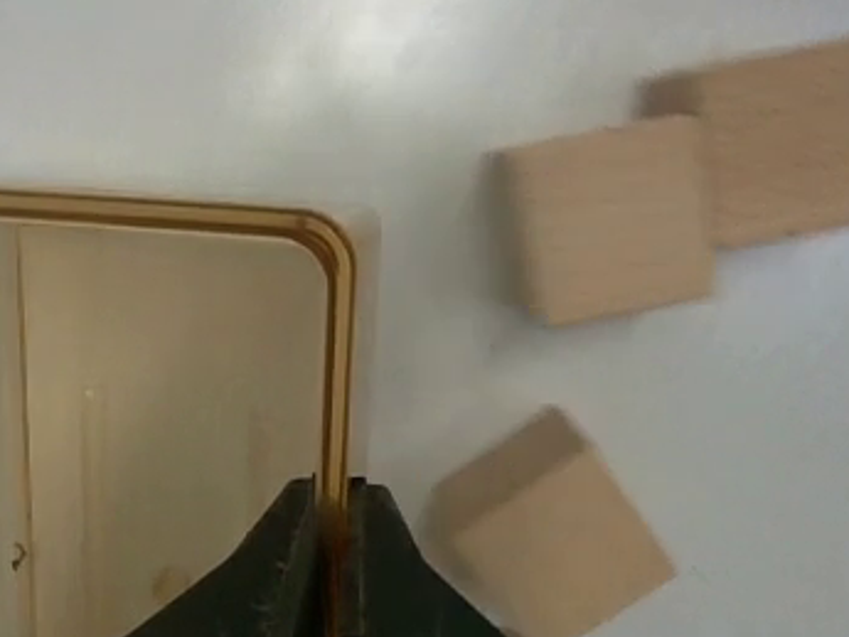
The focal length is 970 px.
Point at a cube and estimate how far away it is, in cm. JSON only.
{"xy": [609, 200], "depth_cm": 15.2}
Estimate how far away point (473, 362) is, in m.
0.186
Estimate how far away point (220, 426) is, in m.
0.172
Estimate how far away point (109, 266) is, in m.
0.165
